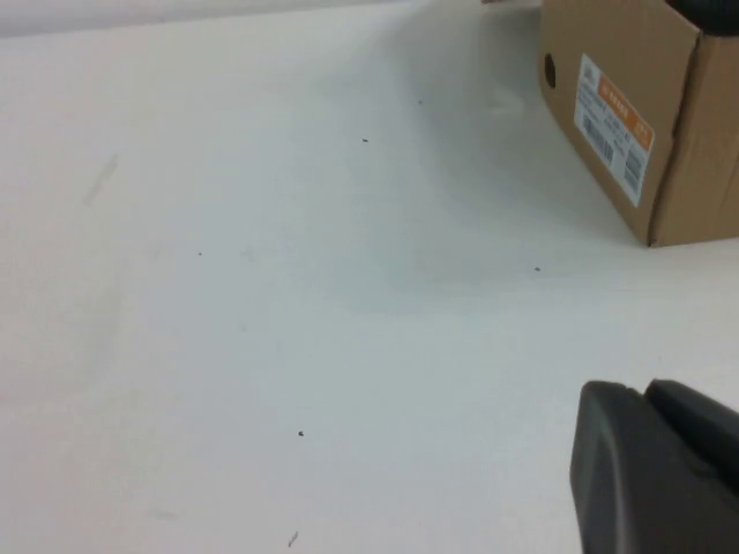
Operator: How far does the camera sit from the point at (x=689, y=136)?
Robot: roughly 365 millimeters
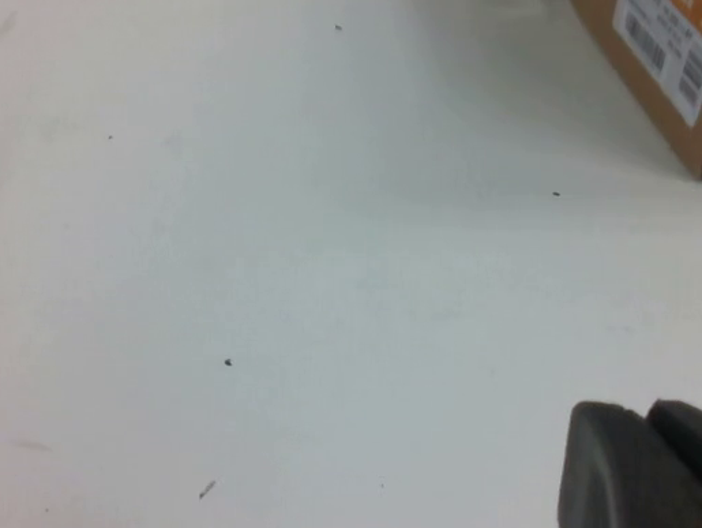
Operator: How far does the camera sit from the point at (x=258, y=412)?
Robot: roughly 268 millimeters
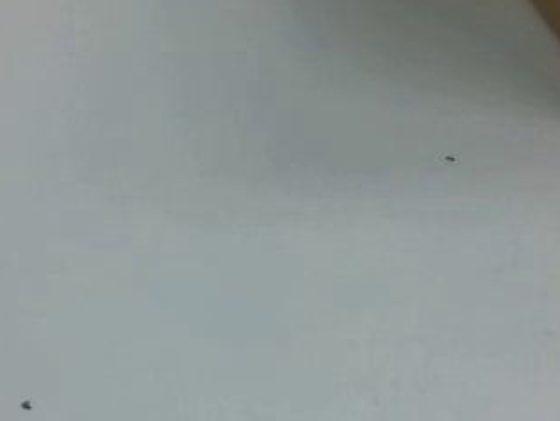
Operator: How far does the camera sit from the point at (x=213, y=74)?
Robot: roughly 414 millimeters
